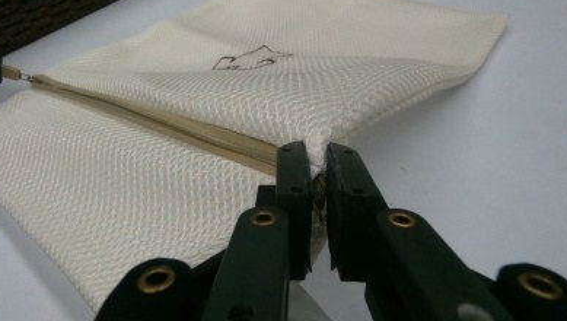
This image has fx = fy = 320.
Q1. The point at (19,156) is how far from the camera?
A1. 20.9 cm.

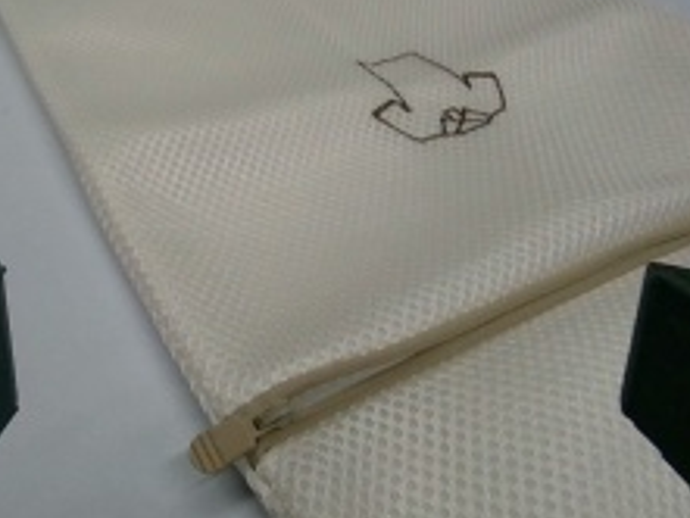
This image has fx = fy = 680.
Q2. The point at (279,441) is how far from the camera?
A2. 17.5 cm.

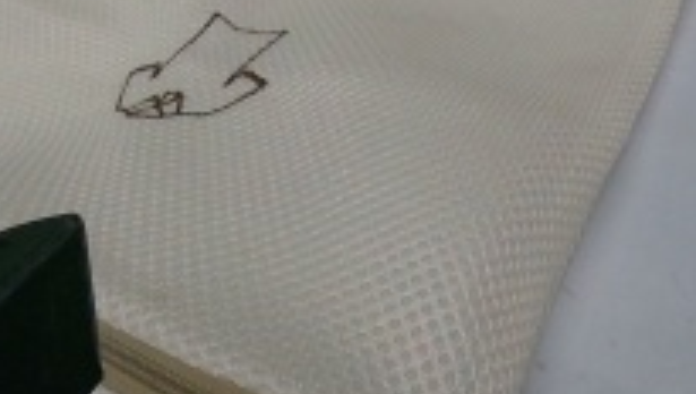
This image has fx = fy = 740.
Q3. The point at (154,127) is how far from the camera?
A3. 25.0 cm.

